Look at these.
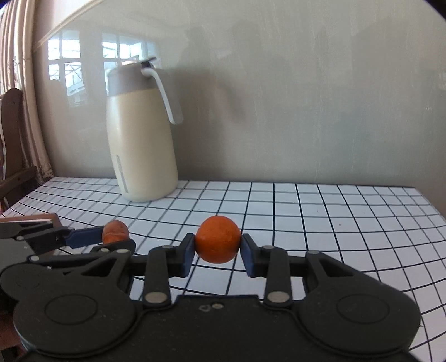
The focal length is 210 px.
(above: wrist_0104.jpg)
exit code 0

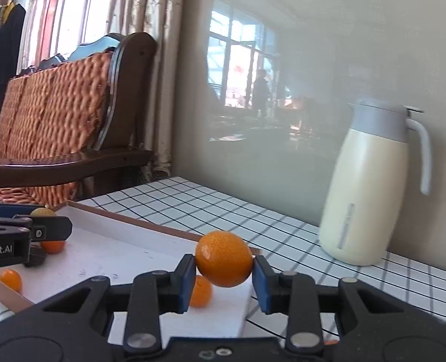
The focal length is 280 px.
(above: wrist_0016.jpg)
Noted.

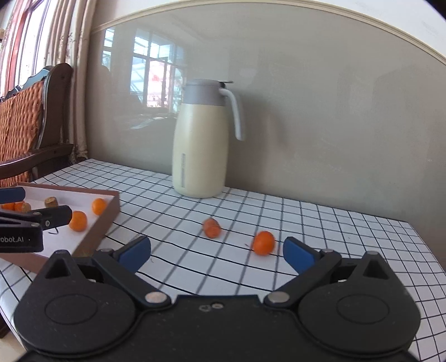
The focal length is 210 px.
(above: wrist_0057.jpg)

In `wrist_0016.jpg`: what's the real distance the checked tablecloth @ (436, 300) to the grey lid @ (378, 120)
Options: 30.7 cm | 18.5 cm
30.7 cm
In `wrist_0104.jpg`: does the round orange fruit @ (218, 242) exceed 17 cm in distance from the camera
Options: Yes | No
No
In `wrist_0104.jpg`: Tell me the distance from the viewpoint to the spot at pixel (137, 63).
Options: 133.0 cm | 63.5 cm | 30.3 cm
30.3 cm
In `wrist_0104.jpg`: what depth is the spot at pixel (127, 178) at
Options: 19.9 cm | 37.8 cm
37.8 cm
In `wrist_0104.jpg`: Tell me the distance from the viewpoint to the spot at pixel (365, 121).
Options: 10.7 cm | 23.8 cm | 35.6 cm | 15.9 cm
35.6 cm
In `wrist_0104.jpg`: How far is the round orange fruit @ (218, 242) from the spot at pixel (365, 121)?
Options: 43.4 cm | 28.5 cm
43.4 cm
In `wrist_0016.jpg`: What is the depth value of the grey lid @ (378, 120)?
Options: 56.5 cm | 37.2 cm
37.2 cm
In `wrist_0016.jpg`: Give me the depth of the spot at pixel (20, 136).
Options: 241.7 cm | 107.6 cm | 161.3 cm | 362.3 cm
107.6 cm
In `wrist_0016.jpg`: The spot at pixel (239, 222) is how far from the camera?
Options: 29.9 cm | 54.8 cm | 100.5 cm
54.8 cm
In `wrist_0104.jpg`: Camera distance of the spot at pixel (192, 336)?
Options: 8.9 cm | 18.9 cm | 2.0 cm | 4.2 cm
4.2 cm
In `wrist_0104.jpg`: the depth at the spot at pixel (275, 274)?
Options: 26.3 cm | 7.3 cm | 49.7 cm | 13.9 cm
7.3 cm
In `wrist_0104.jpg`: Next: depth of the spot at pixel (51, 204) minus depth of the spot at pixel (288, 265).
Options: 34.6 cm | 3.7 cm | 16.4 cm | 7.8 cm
34.6 cm
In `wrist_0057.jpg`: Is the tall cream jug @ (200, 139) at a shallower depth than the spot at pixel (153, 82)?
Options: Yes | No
Yes
